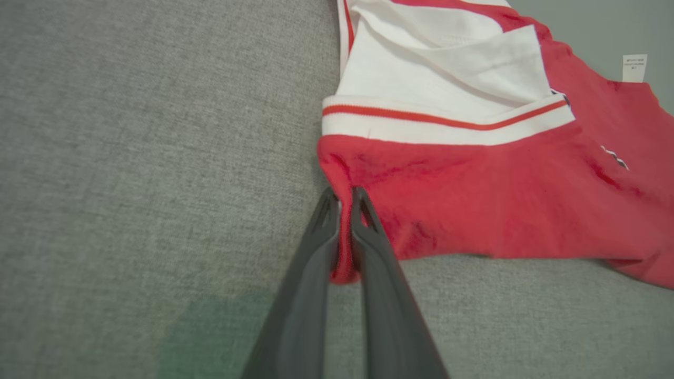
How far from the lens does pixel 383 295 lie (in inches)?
2.51

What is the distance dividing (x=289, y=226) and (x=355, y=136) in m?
0.045

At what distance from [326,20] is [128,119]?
110 millimetres

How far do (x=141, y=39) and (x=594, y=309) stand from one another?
0.884 feet

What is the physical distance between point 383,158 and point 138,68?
104 millimetres

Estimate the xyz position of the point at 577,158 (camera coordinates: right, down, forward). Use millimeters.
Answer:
(160, -15, 165)

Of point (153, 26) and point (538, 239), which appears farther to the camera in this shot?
point (538, 239)

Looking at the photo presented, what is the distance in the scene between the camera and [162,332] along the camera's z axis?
7.5 cm

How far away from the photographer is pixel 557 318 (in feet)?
0.421

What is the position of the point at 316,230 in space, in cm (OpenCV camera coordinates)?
(-0.6, 1.6, 8.0)

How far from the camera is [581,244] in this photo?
0.136 m

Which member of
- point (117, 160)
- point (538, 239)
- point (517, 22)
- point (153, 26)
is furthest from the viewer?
point (517, 22)

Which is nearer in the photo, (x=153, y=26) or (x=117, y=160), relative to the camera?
(x=117, y=160)

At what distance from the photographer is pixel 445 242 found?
0.113 metres

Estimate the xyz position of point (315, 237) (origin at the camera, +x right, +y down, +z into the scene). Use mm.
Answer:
(-7, 17, 77)

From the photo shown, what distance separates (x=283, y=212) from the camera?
3.83 inches

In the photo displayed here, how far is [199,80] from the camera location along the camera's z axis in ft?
0.339

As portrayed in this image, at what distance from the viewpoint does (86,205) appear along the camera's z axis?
0.255ft

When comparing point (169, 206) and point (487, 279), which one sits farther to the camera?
point (487, 279)

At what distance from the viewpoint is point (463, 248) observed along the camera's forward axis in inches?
4.56

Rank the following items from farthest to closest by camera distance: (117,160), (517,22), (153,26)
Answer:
(517,22) → (153,26) → (117,160)

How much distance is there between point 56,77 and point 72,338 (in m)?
0.088

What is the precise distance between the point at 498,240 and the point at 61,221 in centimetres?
17.4
